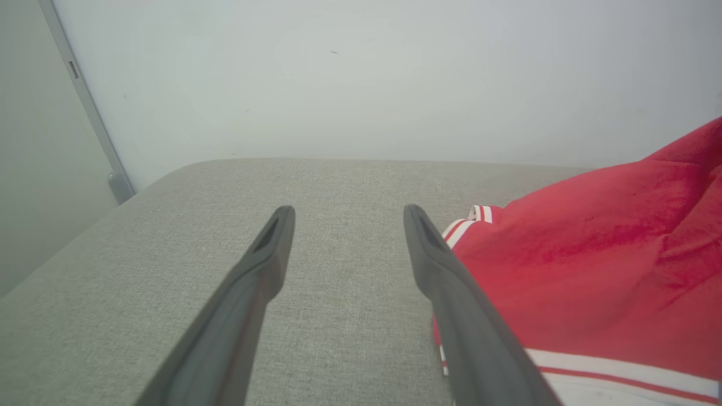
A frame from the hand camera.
Input: Quick one: depth of the spot at pixel (x=569, y=138)? (Unit: centimeters) Format: JSON
Output: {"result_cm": 59.1}
Input: Give the depth of the spot at pixel (x=405, y=351) relative to the camera. (Unit: centimeters) Format: JSON
Output: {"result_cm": 19.4}
Input: What is the Euclidean distance between the spot at pixel (x=246, y=73) and the spot at pixel (x=442, y=21)? (Unit: centimeters) Format: JSON
Output: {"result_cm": 40.9}
Input: How far away from the viewer does the spot at pixel (x=92, y=28) sit? (Unit: centimeters) Format: JSON
Output: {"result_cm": 55.9}
